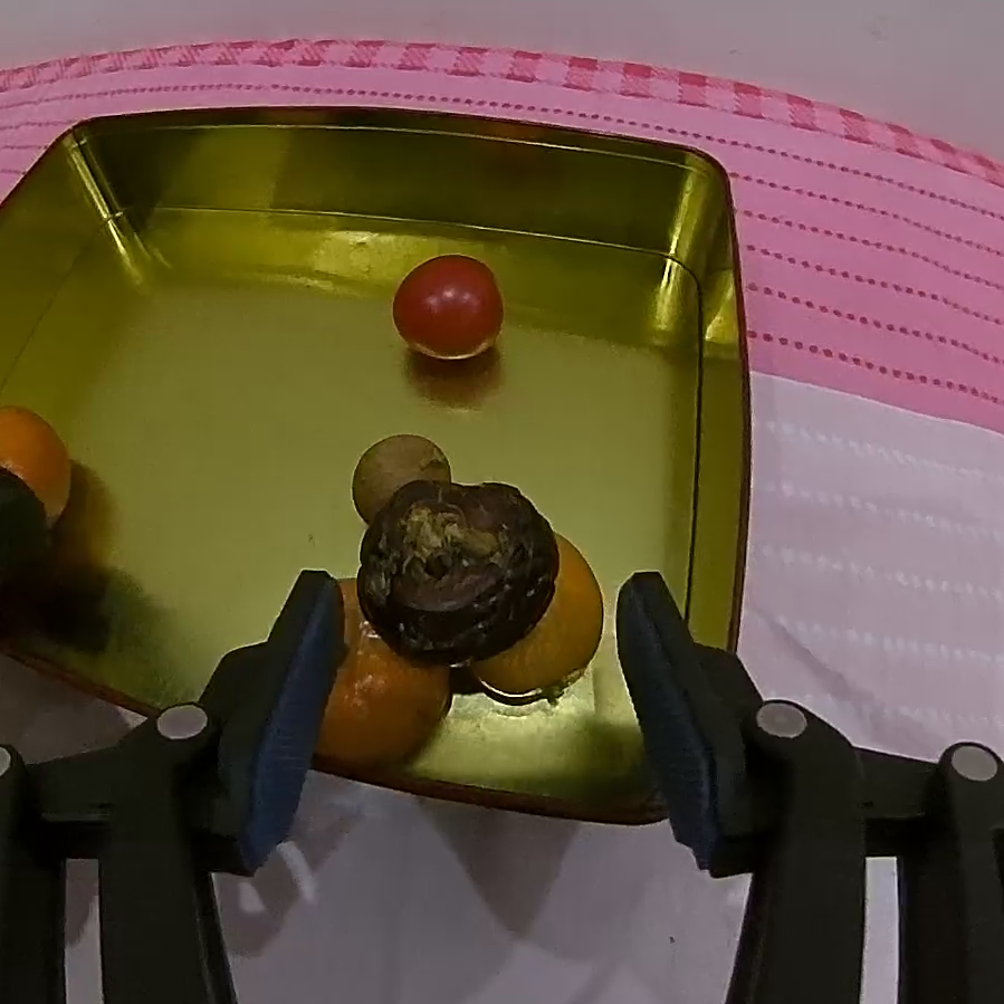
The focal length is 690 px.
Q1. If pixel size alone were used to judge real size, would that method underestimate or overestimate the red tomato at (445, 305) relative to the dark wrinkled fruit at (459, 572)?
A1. underestimate

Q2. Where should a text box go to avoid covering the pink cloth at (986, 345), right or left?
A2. left

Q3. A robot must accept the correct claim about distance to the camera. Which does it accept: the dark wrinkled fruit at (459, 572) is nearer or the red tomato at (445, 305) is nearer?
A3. the dark wrinkled fruit is nearer

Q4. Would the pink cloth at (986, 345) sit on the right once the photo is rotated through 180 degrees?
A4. no

